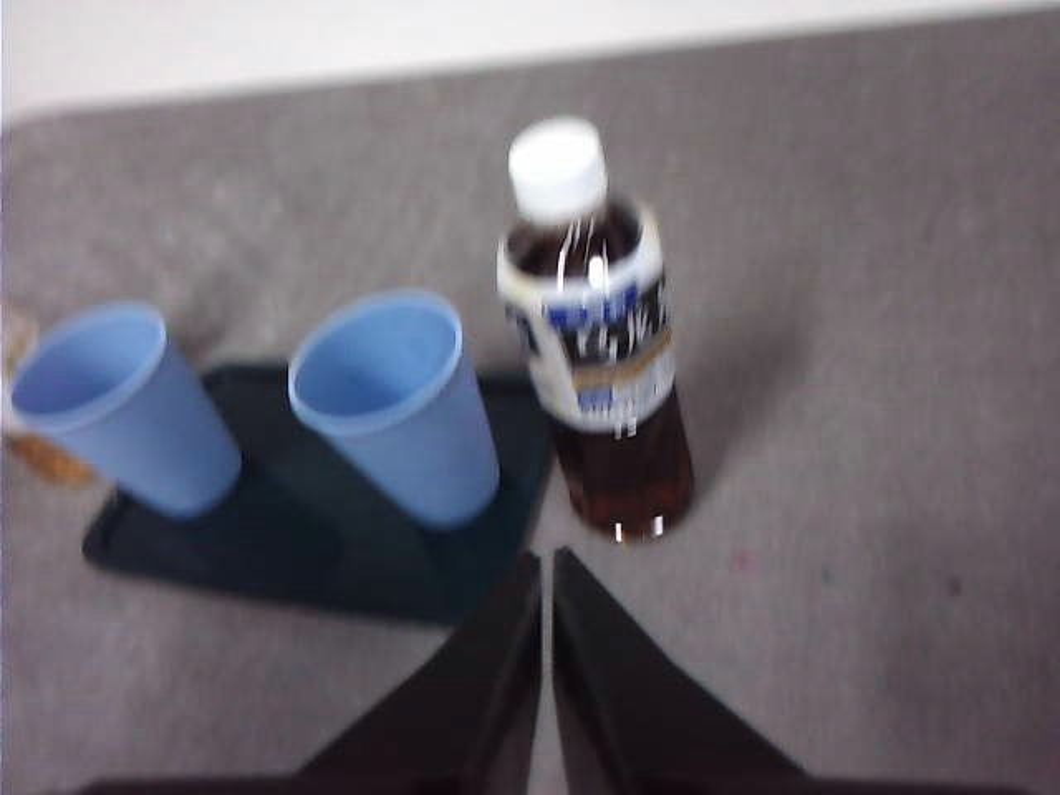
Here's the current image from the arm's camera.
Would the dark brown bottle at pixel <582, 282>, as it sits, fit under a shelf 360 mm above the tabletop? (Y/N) Y
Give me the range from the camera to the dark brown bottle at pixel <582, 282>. Roughly 250 mm
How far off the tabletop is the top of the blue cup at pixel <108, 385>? Roughly 109 mm
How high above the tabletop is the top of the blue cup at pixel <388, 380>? Roughly 108 mm
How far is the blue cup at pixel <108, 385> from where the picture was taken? Roughly 420 mm
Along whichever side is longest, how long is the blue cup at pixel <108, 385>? Roughly 123 mm
